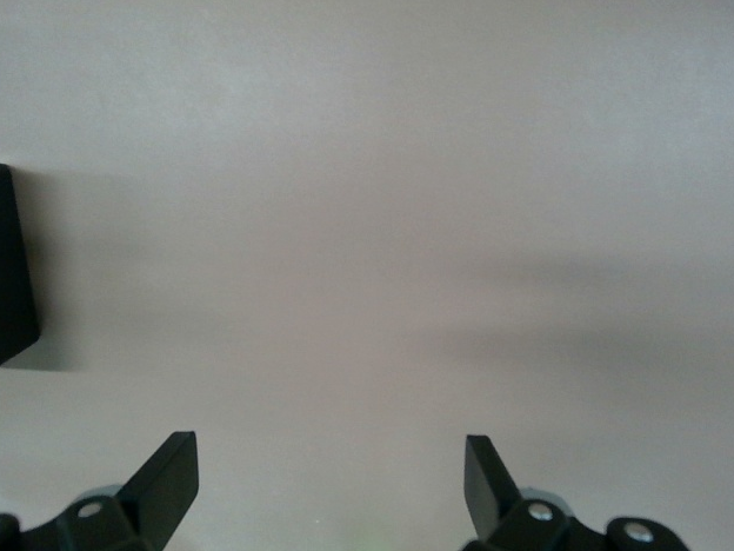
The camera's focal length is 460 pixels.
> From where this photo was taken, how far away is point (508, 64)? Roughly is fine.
46 centimetres
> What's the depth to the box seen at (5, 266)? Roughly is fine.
51 centimetres
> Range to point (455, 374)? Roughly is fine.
55 centimetres
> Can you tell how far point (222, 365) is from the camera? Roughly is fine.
57 centimetres
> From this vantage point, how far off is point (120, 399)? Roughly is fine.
59 centimetres
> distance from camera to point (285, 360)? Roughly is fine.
56 centimetres
